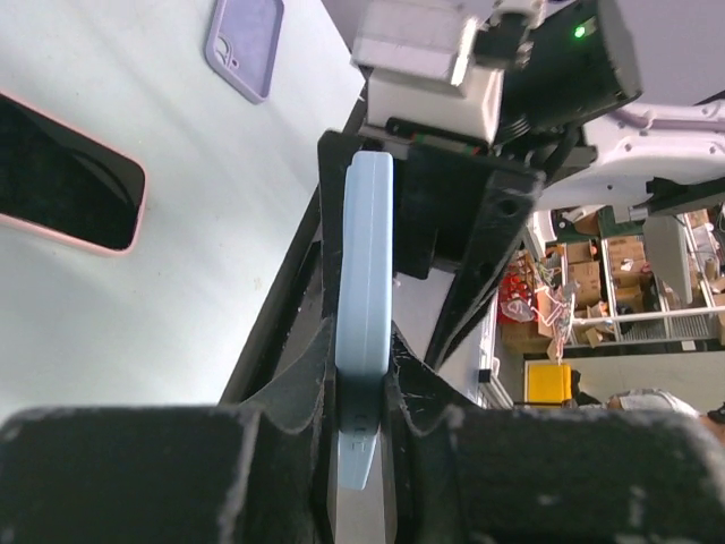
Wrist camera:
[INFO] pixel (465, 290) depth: 21 centimeters
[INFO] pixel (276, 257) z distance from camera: 45 centimeters
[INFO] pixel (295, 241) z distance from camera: 48 centimeters
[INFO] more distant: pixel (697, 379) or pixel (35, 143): pixel (697, 379)
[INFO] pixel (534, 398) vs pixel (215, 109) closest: pixel (215, 109)
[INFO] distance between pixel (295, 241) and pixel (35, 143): 25 centimeters
